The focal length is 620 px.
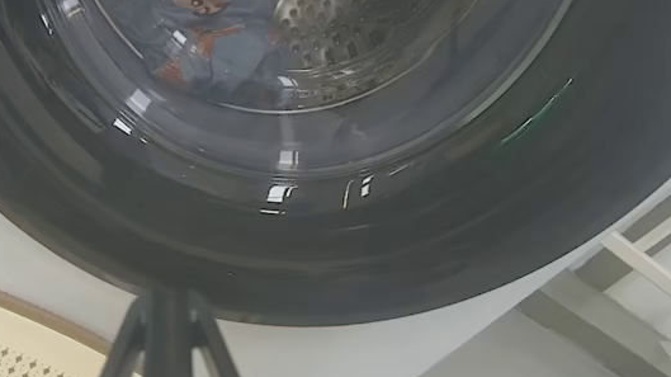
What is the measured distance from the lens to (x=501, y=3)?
0.380 metres

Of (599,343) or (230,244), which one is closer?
(230,244)

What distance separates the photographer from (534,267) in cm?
42.2

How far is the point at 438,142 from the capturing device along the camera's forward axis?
40.0 centimetres

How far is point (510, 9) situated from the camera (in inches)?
14.95

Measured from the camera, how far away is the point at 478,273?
1.384 ft

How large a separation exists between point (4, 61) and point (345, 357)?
1.146 feet

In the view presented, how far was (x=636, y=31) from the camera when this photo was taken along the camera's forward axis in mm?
360

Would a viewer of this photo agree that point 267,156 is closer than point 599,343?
Yes

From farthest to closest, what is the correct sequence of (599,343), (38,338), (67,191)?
(599,343), (38,338), (67,191)

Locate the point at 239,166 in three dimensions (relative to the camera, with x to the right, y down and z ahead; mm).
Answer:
(-63, -13, 410)

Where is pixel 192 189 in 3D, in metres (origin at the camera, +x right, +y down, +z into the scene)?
(-0.090, 0.001, 0.388)

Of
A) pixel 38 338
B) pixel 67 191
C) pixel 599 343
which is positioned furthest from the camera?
pixel 599 343

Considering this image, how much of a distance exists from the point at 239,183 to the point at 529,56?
0.180m

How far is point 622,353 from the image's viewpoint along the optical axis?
5.629ft

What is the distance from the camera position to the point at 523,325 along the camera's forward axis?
155.7 centimetres

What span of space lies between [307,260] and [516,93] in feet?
0.510

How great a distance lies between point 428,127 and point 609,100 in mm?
94

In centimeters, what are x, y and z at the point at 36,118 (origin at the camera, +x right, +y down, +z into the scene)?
(-17.6, -4.3, 34.5)

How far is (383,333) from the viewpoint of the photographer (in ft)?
1.668

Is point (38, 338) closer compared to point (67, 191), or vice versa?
point (67, 191)

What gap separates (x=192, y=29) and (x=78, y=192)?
0.445 ft

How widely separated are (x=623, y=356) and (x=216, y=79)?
5.251 feet
